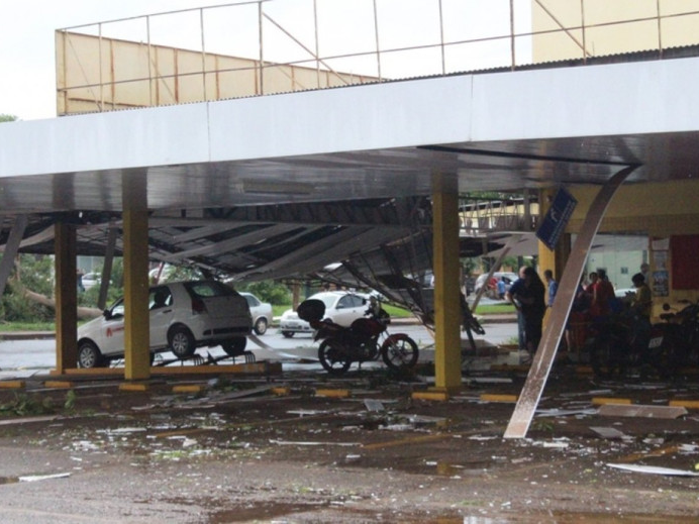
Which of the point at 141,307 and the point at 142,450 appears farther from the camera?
the point at 141,307

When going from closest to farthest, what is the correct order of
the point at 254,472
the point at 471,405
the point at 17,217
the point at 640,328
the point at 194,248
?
the point at 254,472, the point at 471,405, the point at 640,328, the point at 17,217, the point at 194,248

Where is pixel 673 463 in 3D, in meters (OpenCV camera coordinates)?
(2.59, 1.61, 8.48)

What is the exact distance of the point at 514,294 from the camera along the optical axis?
61.8ft

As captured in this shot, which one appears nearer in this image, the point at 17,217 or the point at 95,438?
the point at 95,438

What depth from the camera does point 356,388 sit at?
50.9 feet

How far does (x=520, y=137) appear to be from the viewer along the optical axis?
10103mm

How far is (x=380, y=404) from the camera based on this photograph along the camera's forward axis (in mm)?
12995

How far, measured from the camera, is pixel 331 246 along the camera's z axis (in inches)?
854

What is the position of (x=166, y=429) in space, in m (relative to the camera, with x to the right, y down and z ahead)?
(-1.96, 1.79, 11.32)

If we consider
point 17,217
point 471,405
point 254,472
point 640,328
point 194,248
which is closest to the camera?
point 254,472

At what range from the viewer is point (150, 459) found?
922 centimetres

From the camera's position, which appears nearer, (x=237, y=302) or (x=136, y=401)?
(x=136, y=401)

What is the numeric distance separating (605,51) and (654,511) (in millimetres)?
19223

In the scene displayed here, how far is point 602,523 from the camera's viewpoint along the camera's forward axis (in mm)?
6419

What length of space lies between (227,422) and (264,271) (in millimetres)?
11526

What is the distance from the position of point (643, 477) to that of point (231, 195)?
9.49m

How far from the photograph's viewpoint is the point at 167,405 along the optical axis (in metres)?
13.8

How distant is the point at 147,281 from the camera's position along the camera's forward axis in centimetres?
1756

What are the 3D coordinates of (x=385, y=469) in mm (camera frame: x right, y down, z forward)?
(287, 1665, 8478)

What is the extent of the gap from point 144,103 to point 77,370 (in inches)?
203

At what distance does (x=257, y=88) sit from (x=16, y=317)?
2563 centimetres

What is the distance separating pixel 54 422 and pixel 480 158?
5741 millimetres
